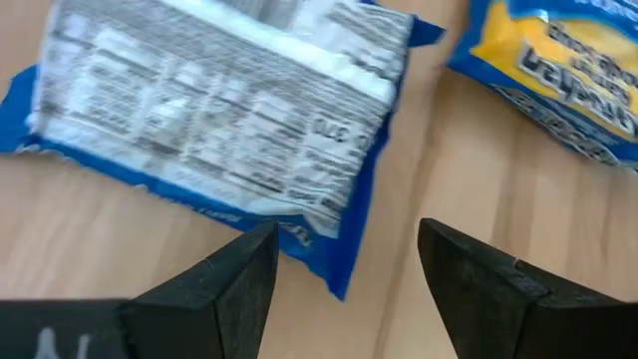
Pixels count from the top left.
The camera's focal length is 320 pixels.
Measured from the camera, the blue packet at (x=220, y=110) is 10.2 cm away.
The distance between the lens and point (x=253, y=159) is 10.2 cm.
Relative to the camera, point (x=523, y=263) sits at a depth of 7.3 cm.
Relative to the camera, point (x=574, y=306) sits at a depth of 5.0 cm.
Measured from the camera, point (x=493, y=287) is 6.8 cm away.
Judging by eye, point (x=423, y=336) is 13.8 cm from the camera.
Between point (x=294, y=334) and point (x=589, y=197), the one closer to the camera is point (x=294, y=334).
The 3D distance between the blue packet at (x=220, y=110) and point (x=493, y=287) comes to 8.8 cm.
